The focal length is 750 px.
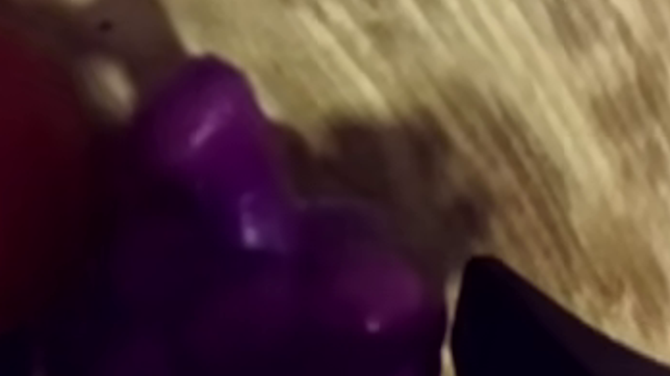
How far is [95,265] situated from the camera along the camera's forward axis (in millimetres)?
109

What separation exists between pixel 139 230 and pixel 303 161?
0.141ft

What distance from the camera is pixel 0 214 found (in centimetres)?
9.4

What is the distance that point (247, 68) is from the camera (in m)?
0.130

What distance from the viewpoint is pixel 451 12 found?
0.136 metres

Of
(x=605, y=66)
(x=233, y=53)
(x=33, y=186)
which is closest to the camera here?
(x=33, y=186)

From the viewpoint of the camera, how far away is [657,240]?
17.3 centimetres

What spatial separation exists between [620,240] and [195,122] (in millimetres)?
114

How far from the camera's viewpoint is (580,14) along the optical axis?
0.143 metres

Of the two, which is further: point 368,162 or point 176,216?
point 368,162

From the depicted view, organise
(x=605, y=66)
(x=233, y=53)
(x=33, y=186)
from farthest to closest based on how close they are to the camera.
(x=605, y=66)
(x=233, y=53)
(x=33, y=186)

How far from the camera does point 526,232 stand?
161 mm

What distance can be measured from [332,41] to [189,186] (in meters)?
0.044

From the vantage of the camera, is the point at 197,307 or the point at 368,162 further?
the point at 368,162

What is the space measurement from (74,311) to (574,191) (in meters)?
0.108

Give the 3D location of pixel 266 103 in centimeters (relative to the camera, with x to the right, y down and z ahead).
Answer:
(-1.2, -1.5, 13.4)

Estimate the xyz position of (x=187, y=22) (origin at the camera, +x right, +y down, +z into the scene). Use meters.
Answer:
(-0.025, -0.028, 0.123)

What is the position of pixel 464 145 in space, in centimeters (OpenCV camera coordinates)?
(2.6, -0.8, 14.8)

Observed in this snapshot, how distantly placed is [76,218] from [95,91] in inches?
1.08

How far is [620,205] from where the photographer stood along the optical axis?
0.543 ft

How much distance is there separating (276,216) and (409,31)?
0.049 metres

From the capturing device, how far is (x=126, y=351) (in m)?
0.103

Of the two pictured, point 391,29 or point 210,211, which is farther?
point 391,29
